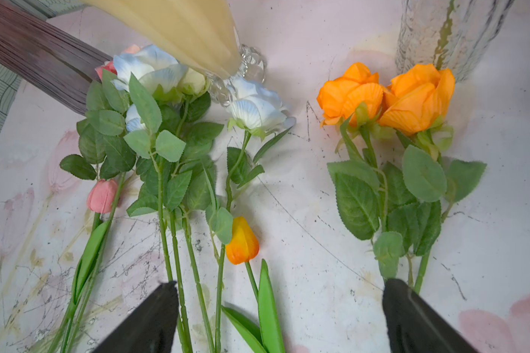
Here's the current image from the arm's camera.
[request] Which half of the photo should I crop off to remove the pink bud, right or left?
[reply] left
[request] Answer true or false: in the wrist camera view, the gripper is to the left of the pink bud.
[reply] false
